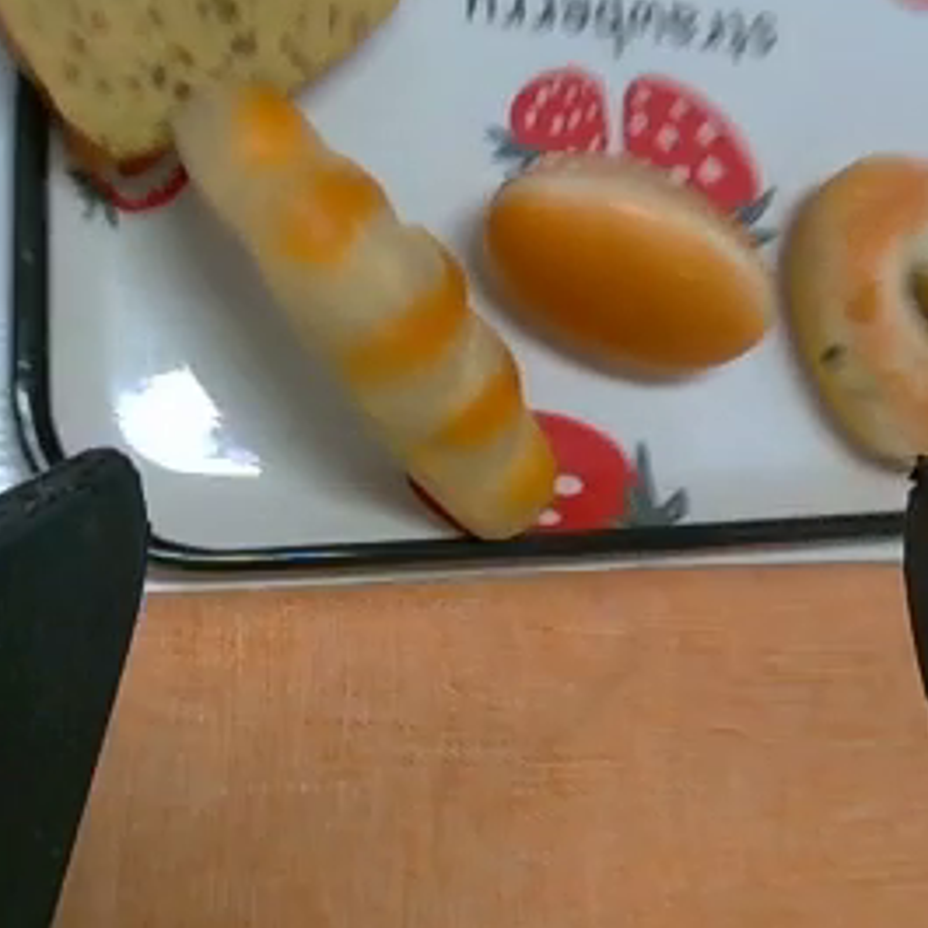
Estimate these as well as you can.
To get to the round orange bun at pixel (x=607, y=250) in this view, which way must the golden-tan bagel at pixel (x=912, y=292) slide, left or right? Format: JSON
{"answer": "left"}
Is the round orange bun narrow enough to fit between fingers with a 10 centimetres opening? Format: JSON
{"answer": true}
